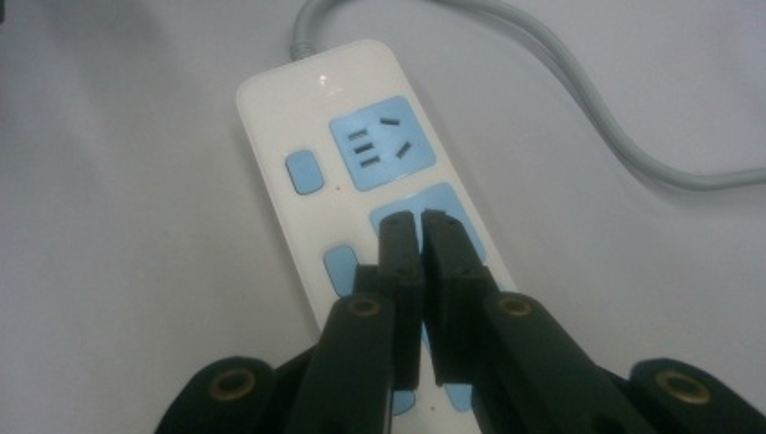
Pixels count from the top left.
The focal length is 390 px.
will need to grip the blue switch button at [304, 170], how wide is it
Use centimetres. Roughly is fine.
Probably around 1cm.
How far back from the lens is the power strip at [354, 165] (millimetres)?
I'd estimate 152mm.
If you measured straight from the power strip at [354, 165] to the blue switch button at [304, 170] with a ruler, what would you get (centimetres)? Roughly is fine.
Best guess: 2cm.
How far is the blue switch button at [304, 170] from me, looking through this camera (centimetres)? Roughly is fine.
The blue switch button at [304, 170] sits about 15cm away.
